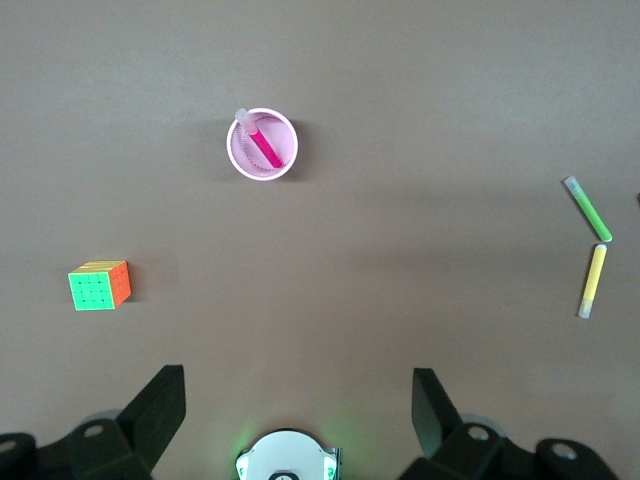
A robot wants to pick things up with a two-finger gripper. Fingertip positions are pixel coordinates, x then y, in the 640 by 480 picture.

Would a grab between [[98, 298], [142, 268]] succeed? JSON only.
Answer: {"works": false, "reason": "finger_hits_object"}

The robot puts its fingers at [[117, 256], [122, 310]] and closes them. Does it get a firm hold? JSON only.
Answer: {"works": true}

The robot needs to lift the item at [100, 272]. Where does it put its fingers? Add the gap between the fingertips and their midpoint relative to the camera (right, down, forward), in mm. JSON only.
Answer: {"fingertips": [[78, 265], [124, 304]], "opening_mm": 90, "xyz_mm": [-345, 64, 601]}

